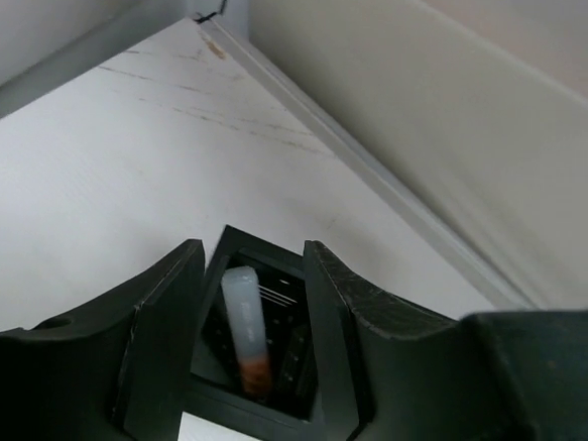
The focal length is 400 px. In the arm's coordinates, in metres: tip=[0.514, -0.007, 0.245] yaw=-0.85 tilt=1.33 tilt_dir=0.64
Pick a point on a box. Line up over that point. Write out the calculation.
Box: at (255, 413)
Going straight down, the gripper lands at: (186, 324)
Offset right in the picture ≈ 0.029 m
Offset up in the picture ≈ -0.063 m
Picture right, in the arm's axes = (cos(yaw), sin(yaw)) = (cos(-0.85), sin(-0.85)) = (0.660, -0.751)
Picture up, in the arm's axes = (-sin(yaw), cos(yaw)) = (0.751, 0.660)
Move = offset right × picture right + offset up × picture up = 0.029 × (0.660, -0.751) + (-0.063) × (0.751, 0.660) = (-0.028, -0.063) m
New position = tip + move = (0.514, -0.007) + (-0.028, -0.063) = (0.486, -0.070) m
Distance to move = √((-0.028)² + (-0.063)²) = 0.069 m
Lined up to begin with (within 0.02 m)? 0.069 ≥ 0.02, so no
